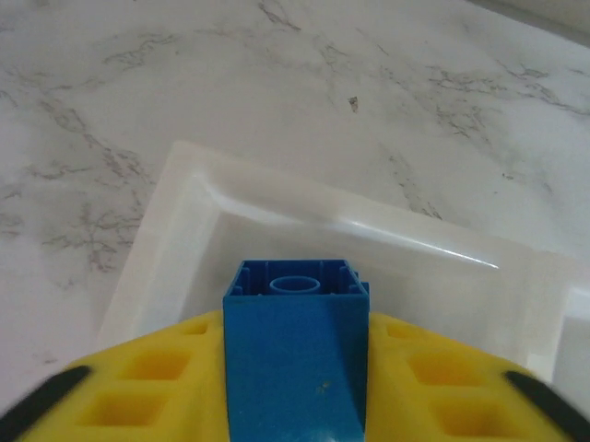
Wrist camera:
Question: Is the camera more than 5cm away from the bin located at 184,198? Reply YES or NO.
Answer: YES

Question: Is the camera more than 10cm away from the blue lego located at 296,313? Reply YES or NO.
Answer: NO

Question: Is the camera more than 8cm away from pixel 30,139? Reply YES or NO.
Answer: YES

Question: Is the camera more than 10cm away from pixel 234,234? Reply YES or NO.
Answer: YES

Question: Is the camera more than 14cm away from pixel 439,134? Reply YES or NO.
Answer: YES

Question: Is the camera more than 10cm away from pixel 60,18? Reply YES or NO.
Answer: YES

